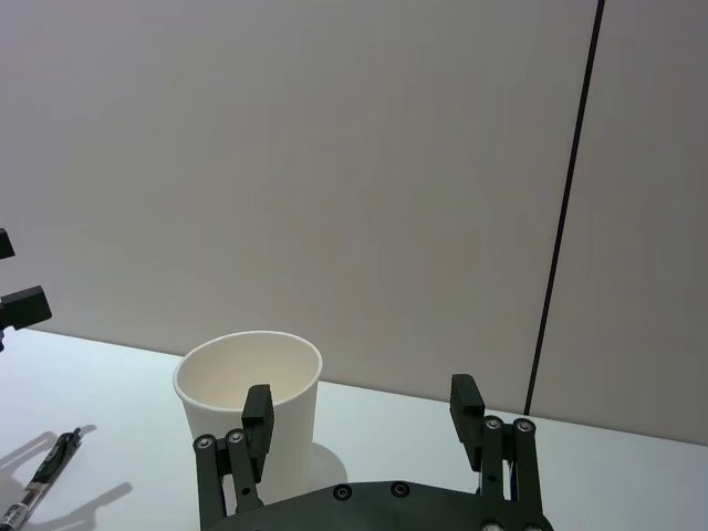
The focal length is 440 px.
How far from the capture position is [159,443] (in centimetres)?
37.6

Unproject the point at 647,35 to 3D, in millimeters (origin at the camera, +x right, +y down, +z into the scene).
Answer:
(189, -146, 274)

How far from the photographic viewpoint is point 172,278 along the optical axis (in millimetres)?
466

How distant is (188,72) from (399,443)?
0.371 m

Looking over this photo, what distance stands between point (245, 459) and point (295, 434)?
0.517 feet

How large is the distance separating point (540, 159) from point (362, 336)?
0.225m

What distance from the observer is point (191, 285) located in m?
0.463

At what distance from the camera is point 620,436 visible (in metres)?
0.388

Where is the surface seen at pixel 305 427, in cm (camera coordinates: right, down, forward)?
(-2.9, 10.6, 28.3)

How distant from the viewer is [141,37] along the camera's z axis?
37.0 centimetres

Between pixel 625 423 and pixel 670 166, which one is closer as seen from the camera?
pixel 670 166

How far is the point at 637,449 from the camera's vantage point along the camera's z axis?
377 millimetres

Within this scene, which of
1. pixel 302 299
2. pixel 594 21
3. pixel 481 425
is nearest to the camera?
pixel 481 425

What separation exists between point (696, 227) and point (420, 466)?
27.6cm

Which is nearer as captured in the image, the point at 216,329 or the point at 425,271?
the point at 425,271

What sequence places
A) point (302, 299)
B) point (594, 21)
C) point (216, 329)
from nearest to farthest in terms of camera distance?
point (594, 21), point (302, 299), point (216, 329)

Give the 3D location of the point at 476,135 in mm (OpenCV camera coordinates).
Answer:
(94, -98, 327)

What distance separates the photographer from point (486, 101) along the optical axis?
0.316 meters

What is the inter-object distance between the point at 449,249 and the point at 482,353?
106 mm

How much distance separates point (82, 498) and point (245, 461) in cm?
28.8

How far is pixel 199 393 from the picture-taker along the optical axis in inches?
11.42

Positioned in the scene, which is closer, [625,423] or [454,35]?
[454,35]

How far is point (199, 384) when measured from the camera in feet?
0.961
